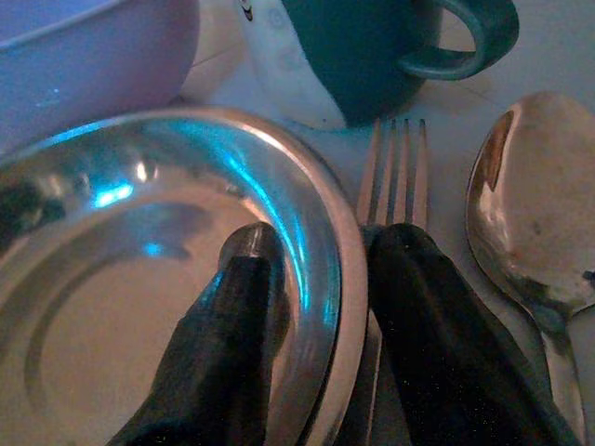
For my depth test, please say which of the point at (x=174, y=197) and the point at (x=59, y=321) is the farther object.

point at (x=174, y=197)

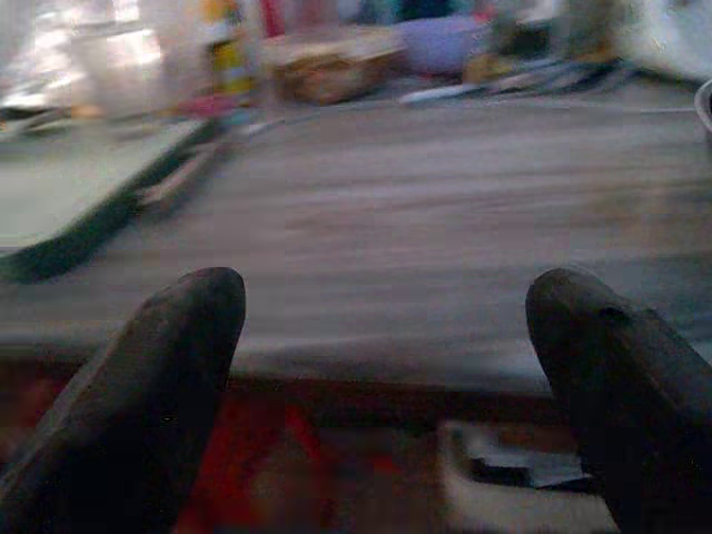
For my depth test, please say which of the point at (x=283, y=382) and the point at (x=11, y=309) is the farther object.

point at (x=11, y=309)

